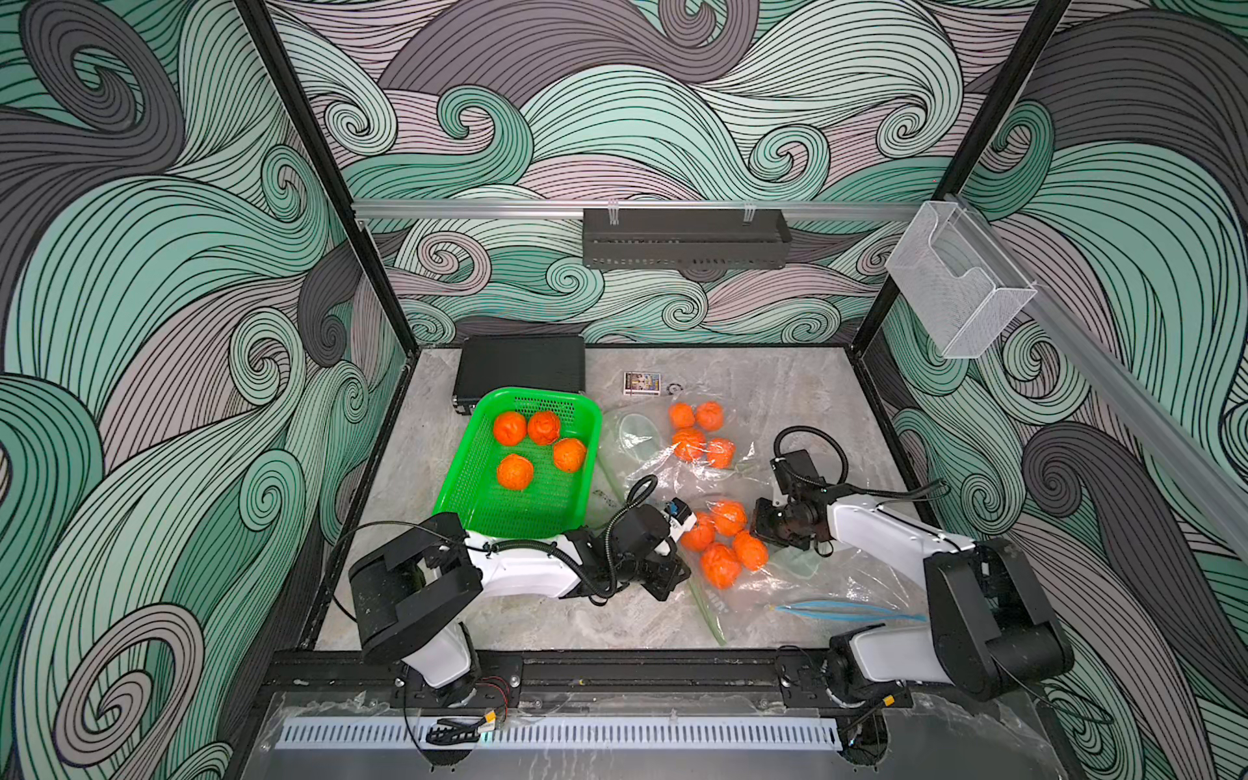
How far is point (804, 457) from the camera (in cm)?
74.8
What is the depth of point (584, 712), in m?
0.722
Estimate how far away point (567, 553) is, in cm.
59.6
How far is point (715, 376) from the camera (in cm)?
117.6
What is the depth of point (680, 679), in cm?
76.2
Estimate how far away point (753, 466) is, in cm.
98.7
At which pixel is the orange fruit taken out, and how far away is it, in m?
(511, 427), 0.987 m
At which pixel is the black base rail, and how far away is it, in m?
(498, 676), 0.746 m
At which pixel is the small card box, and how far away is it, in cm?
(636, 383), 113.5 cm
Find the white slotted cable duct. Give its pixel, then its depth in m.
(744, 733), 0.710 m
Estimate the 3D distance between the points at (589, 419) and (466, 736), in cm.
56.6
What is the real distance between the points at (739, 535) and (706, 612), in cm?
15.4
